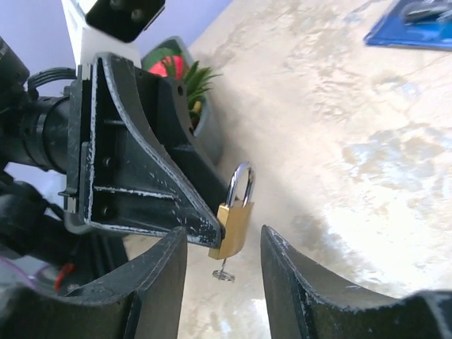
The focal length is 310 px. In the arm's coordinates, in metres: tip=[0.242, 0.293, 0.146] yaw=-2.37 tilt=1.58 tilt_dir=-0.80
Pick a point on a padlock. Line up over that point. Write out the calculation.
Padlock: at (233, 213)
Going straight down, the gripper lands at: (322, 313)
Offset right in the image ≈ -0.003 m
Offset up in the image ≈ 0.023 m
Image right, in the arm's axes = (cos(yaw), sin(yaw)) = (cos(-2.37), sin(-2.37)) = (-0.717, -0.697)
Image up, in the arm's axes = (-sin(yaw), cos(yaw)) = (0.697, -0.717)
Move = offset right · image right + offset up · image up = -0.003 · (-0.717, -0.697) + 0.023 · (0.697, -0.717) = (0.018, -0.014) m
Goal = tip + move = (0.242, 0.293) + (0.018, -0.014) = (0.260, 0.279) m
Length of the move = √(0.018² + (-0.014)²) = 0.023 m
Lined up before moving (within 0.02 m)? 0.023 ≥ 0.02, so no
